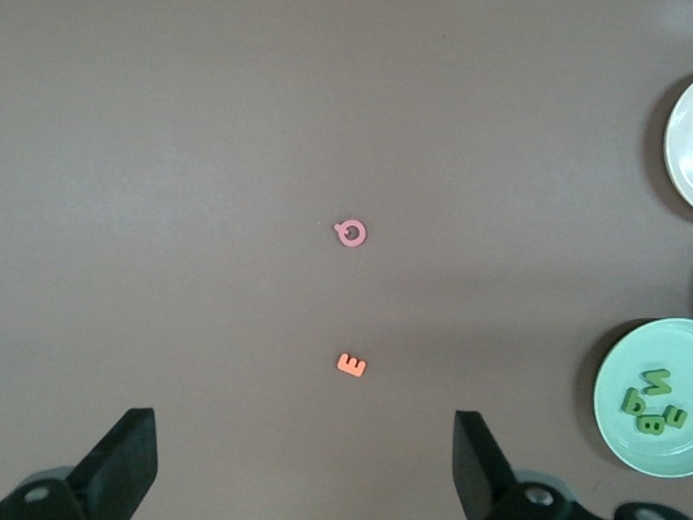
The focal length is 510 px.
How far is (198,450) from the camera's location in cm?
63.6

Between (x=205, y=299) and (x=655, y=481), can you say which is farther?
(x=655, y=481)

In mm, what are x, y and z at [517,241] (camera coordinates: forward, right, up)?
(639, 215, 23)

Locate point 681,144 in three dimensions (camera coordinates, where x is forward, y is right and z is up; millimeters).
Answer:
(633, 420, 146)

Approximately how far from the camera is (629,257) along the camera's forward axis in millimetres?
647

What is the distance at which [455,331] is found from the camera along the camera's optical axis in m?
0.642

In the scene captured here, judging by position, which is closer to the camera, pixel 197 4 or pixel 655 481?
pixel 197 4

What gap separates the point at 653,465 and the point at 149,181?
0.722m

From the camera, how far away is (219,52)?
0.608 metres

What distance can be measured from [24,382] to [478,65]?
0.690 metres

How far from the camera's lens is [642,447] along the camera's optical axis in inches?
25.68

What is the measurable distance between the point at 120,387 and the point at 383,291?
35.0 cm

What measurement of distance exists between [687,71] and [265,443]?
712 millimetres

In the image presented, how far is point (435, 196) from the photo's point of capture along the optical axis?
24.83 inches

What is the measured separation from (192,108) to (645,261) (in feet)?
1.975

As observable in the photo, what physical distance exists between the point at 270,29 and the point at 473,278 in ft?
1.306

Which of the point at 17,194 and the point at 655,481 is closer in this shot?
the point at 17,194

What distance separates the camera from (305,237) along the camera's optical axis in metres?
0.626

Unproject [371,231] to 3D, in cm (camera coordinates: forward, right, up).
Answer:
(63.0, 3.1, 3.6)

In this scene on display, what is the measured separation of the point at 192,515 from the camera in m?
0.640

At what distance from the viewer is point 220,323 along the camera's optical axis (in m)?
0.627
